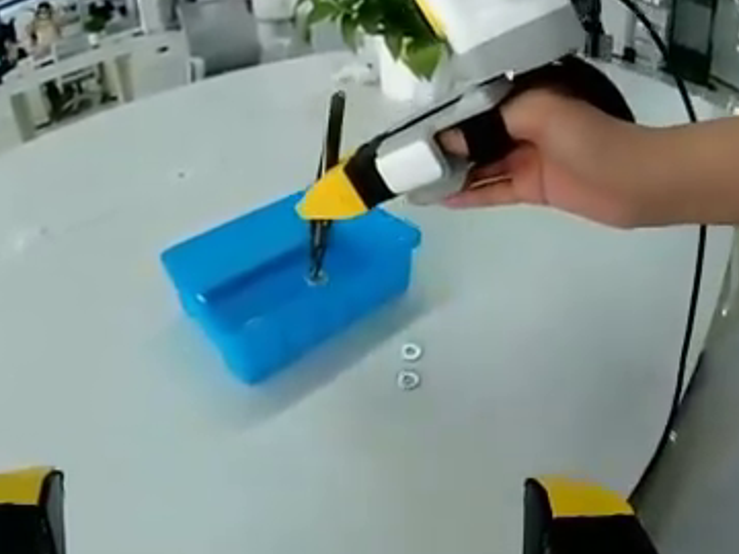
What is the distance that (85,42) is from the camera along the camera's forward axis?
2.794 metres

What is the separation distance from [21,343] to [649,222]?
471mm

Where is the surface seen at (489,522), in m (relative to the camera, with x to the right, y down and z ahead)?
(0.072, 0.136, 0.212)

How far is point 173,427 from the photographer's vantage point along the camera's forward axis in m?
0.253

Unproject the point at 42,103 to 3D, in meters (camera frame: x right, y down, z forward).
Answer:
(-2.703, -1.490, 2.696)

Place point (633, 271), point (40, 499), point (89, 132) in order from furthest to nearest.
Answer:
point (89, 132) → point (633, 271) → point (40, 499)

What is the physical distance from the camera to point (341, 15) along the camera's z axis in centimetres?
66.6

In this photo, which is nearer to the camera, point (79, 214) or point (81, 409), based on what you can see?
point (81, 409)

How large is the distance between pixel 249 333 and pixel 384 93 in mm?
673

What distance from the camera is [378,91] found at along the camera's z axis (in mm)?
824

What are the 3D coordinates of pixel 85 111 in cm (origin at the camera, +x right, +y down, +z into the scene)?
(-239.3, -144.2, 296.8)

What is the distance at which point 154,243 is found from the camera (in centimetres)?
41.4

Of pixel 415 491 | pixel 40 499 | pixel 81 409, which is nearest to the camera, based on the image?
pixel 40 499

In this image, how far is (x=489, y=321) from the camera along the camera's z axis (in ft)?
1.098

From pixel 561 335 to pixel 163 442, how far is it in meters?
0.300

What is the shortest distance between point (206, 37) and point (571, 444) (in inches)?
99.46

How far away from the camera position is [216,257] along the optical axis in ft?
1.113

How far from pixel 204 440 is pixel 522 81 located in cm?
27.2

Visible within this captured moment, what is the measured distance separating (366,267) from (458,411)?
118mm

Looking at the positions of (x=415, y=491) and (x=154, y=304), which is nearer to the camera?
(x=415, y=491)

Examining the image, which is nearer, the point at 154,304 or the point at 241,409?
the point at 241,409

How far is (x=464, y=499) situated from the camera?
22.3cm

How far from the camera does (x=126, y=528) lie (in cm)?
19.4
